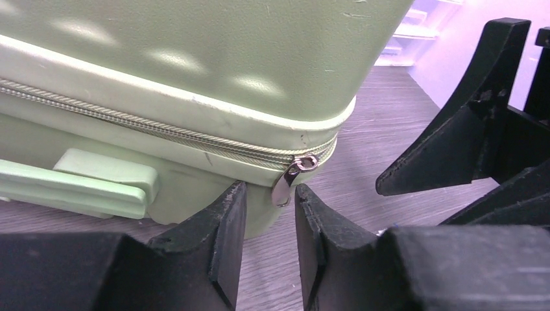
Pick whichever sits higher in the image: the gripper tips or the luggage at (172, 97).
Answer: The luggage at (172, 97).
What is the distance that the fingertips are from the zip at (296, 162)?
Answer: 2.8 centimetres.
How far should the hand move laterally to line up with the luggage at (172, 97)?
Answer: Left: 3.6 centimetres.
